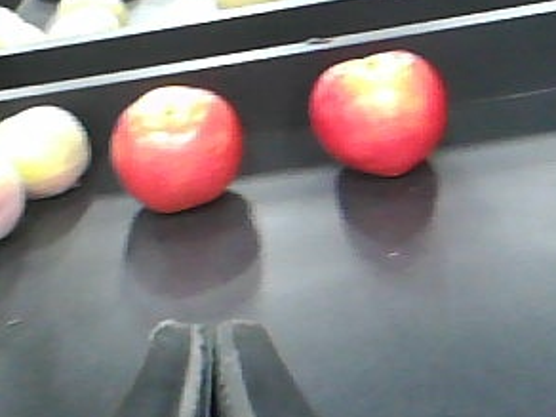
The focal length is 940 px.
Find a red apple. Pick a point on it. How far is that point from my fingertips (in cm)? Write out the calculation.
Where the fingertips would meet: pixel (207, 394), depth: about 12.0 cm
Red apple: pixel (377, 109), depth: about 67.4 cm
Forward = object depth - fingertip depth = 67.4 - 12.0 = 55.4 cm
Right of the fingertips: about 12.3 cm
Down from the fingertips: about -6.6 cm
Distance = sqrt(forward^2 + right^2 + down^2) = sqrt(55.4^2 + 12.3^2 + (-6.6)^2) = 57.1 cm
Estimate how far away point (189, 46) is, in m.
0.905
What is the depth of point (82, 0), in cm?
104.5
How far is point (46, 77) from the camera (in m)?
0.923
